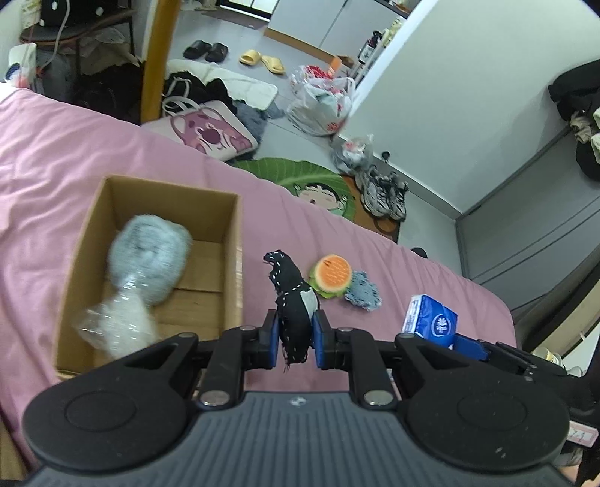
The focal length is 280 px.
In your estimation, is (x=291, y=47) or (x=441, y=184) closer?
(x=441, y=184)

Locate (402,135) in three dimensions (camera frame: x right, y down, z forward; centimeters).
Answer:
(48.0, -52.5, 112.8)

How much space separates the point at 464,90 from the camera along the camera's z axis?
33.75 inches

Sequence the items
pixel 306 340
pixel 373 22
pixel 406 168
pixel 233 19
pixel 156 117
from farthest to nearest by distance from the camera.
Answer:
1. pixel 233 19
2. pixel 373 22
3. pixel 406 168
4. pixel 156 117
5. pixel 306 340

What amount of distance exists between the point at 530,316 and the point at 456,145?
881 mm

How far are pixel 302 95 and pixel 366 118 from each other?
303 millimetres

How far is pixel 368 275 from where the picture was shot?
1.285 feet

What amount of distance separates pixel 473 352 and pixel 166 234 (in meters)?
0.282

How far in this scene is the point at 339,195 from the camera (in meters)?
1.097

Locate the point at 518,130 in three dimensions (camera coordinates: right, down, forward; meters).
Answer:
(1.014, -0.552, 0.886)

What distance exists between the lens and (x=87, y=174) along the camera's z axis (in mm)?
282

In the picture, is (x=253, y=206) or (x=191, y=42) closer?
(x=253, y=206)

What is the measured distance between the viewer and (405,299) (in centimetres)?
39.8

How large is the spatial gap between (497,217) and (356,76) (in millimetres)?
1019

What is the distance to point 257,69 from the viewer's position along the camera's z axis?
136.6cm

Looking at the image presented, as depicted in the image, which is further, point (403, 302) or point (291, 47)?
point (291, 47)

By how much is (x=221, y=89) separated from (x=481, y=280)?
1465mm

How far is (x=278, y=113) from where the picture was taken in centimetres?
120.6

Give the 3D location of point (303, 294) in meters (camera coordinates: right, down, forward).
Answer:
(0.003, 0.022, 0.136)

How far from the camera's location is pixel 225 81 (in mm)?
1175

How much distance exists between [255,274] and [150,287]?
5.27 inches

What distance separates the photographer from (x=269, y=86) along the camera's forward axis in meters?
1.292

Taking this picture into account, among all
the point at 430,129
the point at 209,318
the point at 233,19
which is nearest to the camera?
the point at 209,318
